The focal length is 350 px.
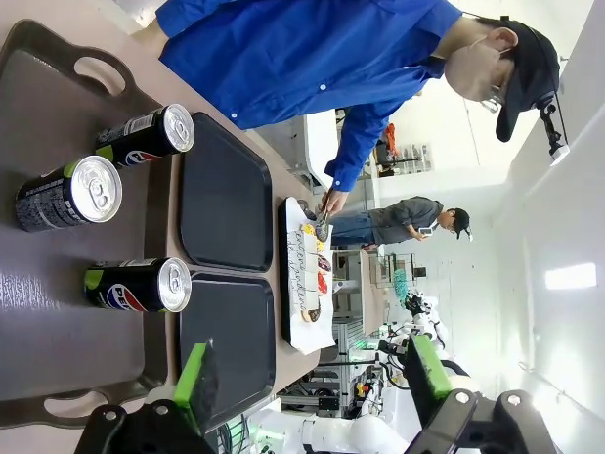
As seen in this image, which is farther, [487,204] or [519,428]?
[487,204]

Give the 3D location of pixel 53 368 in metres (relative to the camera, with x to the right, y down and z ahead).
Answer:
(-0.253, 0.143, 0.277)

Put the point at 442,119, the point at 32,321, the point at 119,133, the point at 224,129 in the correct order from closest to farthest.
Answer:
the point at 32,321 < the point at 119,133 < the point at 224,129 < the point at 442,119

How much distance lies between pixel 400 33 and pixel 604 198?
2.239 metres

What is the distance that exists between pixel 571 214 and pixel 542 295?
0.950 metres

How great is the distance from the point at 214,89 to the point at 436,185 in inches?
155.98

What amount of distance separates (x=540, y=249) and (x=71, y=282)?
364.7 cm

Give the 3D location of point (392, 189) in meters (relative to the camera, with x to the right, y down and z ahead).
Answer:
(1.134, -0.476, 4.362)

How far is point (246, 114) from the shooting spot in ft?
2.440

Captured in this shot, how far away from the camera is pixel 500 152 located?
3812 millimetres

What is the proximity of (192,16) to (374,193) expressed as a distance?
12.445 feet

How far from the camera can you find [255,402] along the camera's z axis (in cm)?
65.8

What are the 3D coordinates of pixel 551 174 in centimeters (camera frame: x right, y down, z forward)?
(221.8, -47.1, 258.5)

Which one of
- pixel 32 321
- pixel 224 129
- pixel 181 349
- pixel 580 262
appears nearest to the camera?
pixel 32 321

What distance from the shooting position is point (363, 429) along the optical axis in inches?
34.21

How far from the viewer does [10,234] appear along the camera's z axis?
25.3cm

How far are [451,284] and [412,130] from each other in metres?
2.075

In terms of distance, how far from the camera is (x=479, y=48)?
1.818 feet

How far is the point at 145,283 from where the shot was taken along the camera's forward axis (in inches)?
11.86

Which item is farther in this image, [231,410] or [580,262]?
[580,262]

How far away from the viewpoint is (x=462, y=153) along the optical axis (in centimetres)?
407.9

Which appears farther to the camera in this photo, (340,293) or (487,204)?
(487,204)

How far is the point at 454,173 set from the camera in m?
4.111
